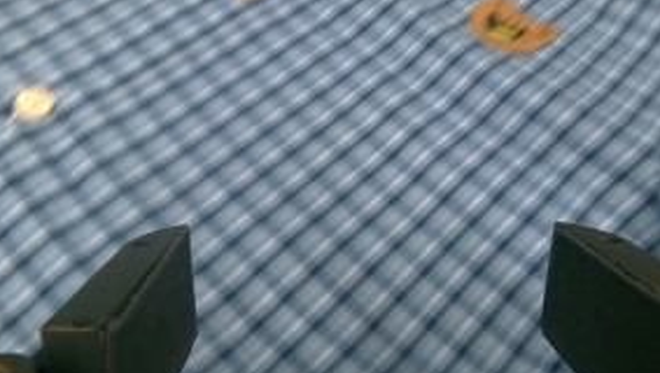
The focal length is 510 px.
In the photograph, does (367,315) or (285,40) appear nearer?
(367,315)

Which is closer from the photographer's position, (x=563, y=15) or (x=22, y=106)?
(x=22, y=106)

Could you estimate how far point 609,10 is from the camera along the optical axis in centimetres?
20.6

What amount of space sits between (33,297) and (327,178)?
0.086 meters

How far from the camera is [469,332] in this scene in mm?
136

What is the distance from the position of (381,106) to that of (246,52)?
49 mm

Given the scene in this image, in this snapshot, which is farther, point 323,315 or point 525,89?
point 525,89

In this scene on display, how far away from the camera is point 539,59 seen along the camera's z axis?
188mm

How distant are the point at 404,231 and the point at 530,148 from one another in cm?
5.5

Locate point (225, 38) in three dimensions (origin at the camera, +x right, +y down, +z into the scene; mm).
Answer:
(-35, -50, 174)

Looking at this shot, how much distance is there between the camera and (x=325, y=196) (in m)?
0.150

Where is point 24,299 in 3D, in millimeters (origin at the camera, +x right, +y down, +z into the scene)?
(-78, 29, 127)

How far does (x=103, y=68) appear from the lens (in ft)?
0.529

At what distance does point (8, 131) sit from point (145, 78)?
0.140 feet

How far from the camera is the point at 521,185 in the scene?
0.161 m

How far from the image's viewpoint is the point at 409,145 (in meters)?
0.164

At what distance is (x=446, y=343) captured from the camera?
13.4 centimetres

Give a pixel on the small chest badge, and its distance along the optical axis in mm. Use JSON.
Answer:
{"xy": [509, 26], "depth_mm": 194}
